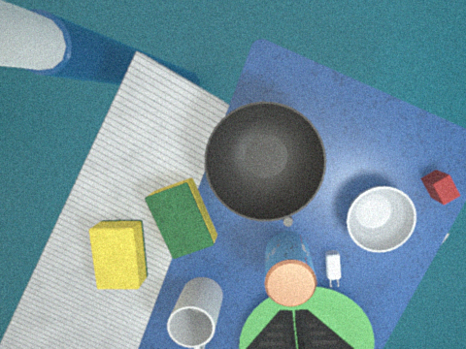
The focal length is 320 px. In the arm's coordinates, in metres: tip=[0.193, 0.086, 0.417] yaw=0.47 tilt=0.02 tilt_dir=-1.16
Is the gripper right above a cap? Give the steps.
Cap: pixel (287, 221)
Spot straight below the gripper: (278, 171)
Offset right in the image ≈ 0.014 m
Offset up in the image ≈ -0.080 m
Image right, in the arm's axes = (cos(yaw), sin(yaw)) = (cos(0.47), sin(0.47)) = (0.892, 0.453)
Image up, in the arm's axes = (-sin(yaw), cos(yaw)) = (-0.453, 0.892)
Move = offset right × image right + offset up × image up = 0.014 × (0.892, 0.453) + (-0.080) × (-0.453, 0.892) = (0.049, -0.065) m
New position = tip + move = (0.193, 0.086) + (0.049, -0.065) = (0.242, 0.021) m
Distance to move = √(0.049² + (-0.065)²) = 0.081 m
Lined up (within 0.02 m)? 0.081 ≥ 0.02, so no
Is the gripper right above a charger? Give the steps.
Charger: pixel (333, 265)
Spot straight below the gripper: (278, 171)
Offset right in the image ≈ 0.091 m
Offset up in the image ≈ -0.159 m
Image right, in the arm's axes = (cos(yaw), sin(yaw)) = (cos(0.47), sin(0.47)) = (0.892, 0.453)
Image up, in the arm's axes = (-sin(yaw), cos(yaw)) = (-0.453, 0.892)
Move = offset right × image right + offset up × image up = 0.091 × (0.892, 0.453) + (-0.159) × (-0.453, 0.892) = (0.153, -0.101) m
New position = tip + move = (0.193, 0.086) + (0.153, -0.101) = (0.346, -0.015) m
Distance to move = √(0.153² + (-0.101)²) = 0.183 m
Lined up (within 0.02 m)? 0.183 ≥ 0.02, so no
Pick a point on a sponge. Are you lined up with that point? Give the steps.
Sponge: pixel (182, 218)
Spot straight below the gripper: (278, 171)
Offset right in the image ≈ -0.152 m
Offset up in the image ≈ -0.064 m
Image right, in the arm's axes = (cos(yaw), sin(yaw)) = (cos(0.47), sin(0.47)) = (0.892, 0.453)
Image up, in the arm's axes = (-sin(yaw), cos(yaw)) = (-0.453, 0.892)
Move = offset right × image right + offset up × image up = -0.152 × (0.892, 0.453) + (-0.064) × (-0.453, 0.892) = (-0.107, -0.126) m
New position = tip + move = (0.193, 0.086) + (-0.107, -0.126) = (0.086, -0.040) m
Distance to move = √((-0.107)² + (-0.126)²) = 0.165 m
Lined up (within 0.02 m)? 0.165 ≥ 0.02, so no
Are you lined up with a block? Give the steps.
Block: pixel (440, 186)
Spot straight below the gripper: (278, 171)
Offset right in the image ≈ 0.249 m
Offset up in the image ≈ -0.020 m
Image right, in the arm's axes = (cos(yaw), sin(yaw)) = (cos(0.47), sin(0.47)) = (0.892, 0.453)
Image up, in the arm's axes = (-sin(yaw), cos(yaw)) = (-0.453, 0.892)
Move = offset right × image right + offset up × image up = 0.249 × (0.892, 0.453) + (-0.020) × (-0.453, 0.892) = (0.231, 0.095) m
New position = tip + move = (0.193, 0.086) + (0.231, 0.095) = (0.424, 0.181) m
Distance to move = √(0.231² + 0.095²) = 0.250 m
Lined up (within 0.02 m)? 0.250 ≥ 0.02, so no
